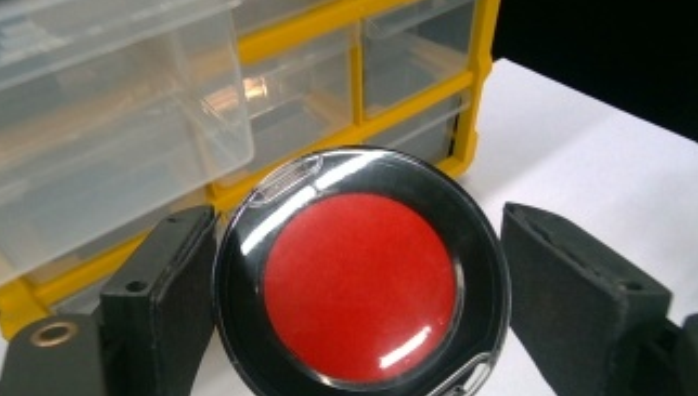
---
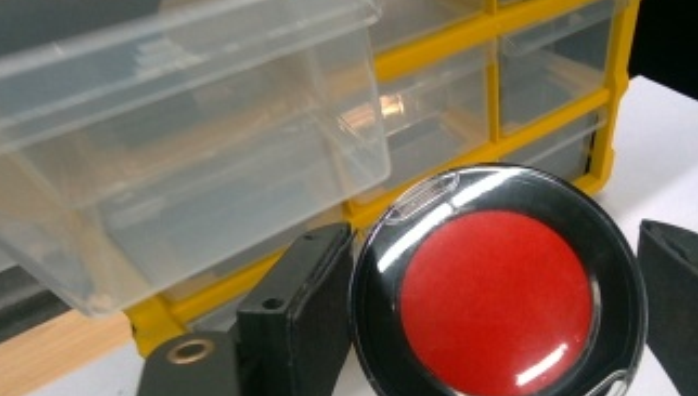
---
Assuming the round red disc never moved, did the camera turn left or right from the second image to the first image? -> Right
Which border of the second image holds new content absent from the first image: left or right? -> Left
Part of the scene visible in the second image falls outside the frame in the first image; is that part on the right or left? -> Left
